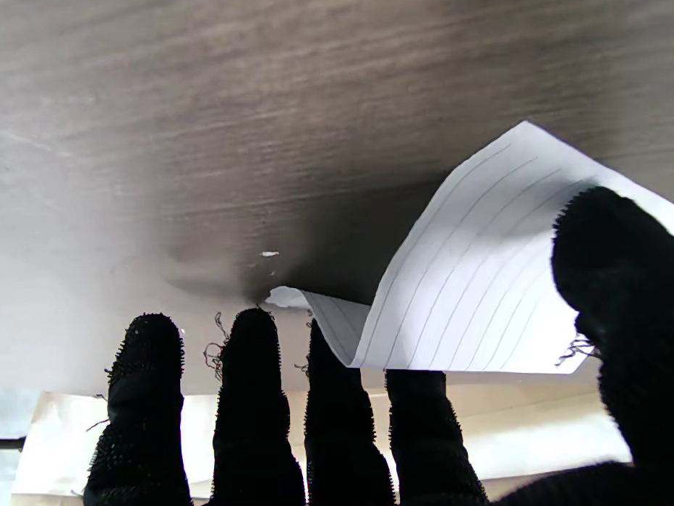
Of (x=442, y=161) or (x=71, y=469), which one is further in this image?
(x=71, y=469)

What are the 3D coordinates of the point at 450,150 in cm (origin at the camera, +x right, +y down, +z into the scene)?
(2.2, -2.0, 7.7)

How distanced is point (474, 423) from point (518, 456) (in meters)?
0.06

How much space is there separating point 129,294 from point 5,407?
2471 millimetres

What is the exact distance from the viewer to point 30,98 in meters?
0.06

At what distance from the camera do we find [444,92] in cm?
6.4

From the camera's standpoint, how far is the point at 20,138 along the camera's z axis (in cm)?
7.3

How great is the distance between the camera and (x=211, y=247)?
0.12m

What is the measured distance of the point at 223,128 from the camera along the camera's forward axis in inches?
2.80

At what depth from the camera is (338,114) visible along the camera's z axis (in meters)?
0.07

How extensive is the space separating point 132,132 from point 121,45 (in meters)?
0.02

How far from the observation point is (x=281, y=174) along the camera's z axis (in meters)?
0.08

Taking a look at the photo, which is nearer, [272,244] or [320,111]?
[320,111]

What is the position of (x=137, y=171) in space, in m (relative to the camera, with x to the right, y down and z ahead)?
(-0.042, -0.017, 0.083)

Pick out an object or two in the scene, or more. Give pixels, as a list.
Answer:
- letter (478, 294)

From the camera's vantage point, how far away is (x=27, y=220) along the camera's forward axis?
101 millimetres

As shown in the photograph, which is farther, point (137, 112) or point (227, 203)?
point (227, 203)

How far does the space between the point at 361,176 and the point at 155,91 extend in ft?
0.14
